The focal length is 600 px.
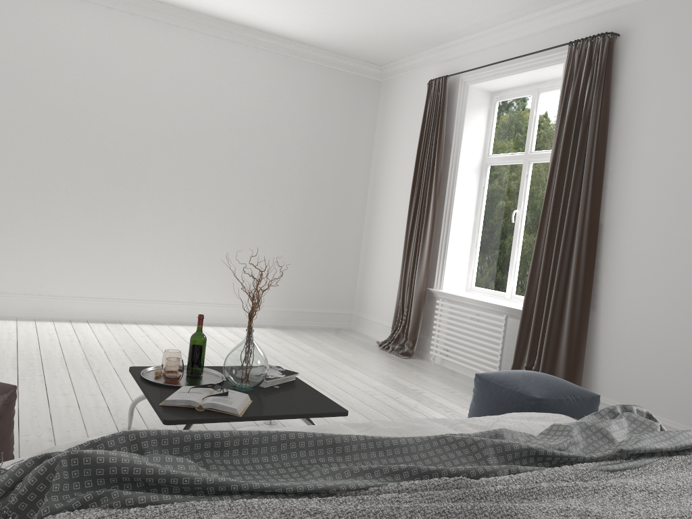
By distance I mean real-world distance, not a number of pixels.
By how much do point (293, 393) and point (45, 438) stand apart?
1150mm

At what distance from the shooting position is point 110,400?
3.40 meters

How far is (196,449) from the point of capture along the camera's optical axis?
4.26 ft

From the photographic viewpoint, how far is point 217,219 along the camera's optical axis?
20.1ft

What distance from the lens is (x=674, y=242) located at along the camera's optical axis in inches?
146

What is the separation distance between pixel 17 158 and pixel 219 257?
202 cm

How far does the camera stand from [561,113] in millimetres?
4395

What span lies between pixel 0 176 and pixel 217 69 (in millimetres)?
2222

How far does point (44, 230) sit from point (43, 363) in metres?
1.82

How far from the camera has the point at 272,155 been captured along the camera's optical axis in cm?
636

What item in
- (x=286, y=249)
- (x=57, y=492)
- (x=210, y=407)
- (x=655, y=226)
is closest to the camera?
(x=57, y=492)

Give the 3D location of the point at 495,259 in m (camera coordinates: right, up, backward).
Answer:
(1.38, 0.00, -5.56)

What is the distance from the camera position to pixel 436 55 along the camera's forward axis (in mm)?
5983

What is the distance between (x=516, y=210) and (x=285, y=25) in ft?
9.27

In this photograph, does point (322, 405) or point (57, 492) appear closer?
point (57, 492)

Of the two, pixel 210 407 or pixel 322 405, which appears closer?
pixel 210 407

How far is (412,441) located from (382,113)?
5740 millimetres

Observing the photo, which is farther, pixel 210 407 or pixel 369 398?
pixel 369 398

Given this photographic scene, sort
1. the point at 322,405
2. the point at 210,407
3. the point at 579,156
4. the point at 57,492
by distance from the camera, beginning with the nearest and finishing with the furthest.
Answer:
1. the point at 57,492
2. the point at 210,407
3. the point at 322,405
4. the point at 579,156

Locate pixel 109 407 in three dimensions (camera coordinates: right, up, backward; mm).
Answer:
(-1297, -809, -3282)

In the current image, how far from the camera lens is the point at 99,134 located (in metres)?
5.53

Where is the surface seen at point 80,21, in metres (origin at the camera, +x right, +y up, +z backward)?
(-2.37, 2.13, -5.36)

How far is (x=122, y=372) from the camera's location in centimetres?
401
